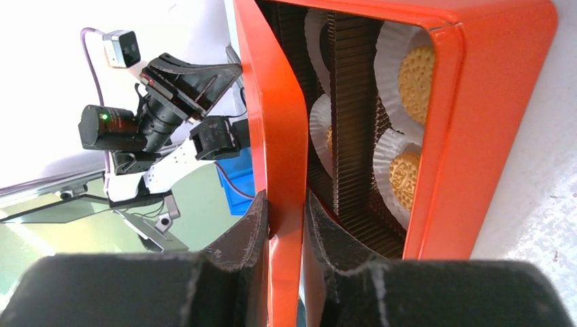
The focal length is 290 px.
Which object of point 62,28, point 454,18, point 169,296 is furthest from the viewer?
point 62,28

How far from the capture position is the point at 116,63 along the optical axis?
381mm

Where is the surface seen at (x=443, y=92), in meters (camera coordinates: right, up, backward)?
(0.061, 0.028, -0.117)

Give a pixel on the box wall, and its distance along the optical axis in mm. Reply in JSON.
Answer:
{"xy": [469, 122], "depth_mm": 128}

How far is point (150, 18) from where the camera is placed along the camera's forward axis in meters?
0.689

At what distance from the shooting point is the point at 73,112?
0.770m

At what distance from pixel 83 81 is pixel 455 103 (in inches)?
33.93

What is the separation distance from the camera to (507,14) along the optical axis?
0.108 meters

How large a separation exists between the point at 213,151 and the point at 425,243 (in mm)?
485

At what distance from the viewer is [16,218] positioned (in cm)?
75.5

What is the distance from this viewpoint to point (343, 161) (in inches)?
11.37

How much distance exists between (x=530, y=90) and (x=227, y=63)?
32.09 inches

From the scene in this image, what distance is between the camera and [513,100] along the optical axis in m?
0.131

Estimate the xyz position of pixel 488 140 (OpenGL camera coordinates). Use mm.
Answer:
(95, 11, -139)

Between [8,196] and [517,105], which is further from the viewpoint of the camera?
[8,196]

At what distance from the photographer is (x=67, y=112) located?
0.764 m

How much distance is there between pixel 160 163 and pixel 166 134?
21.6cm

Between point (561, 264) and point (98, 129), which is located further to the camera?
point (98, 129)
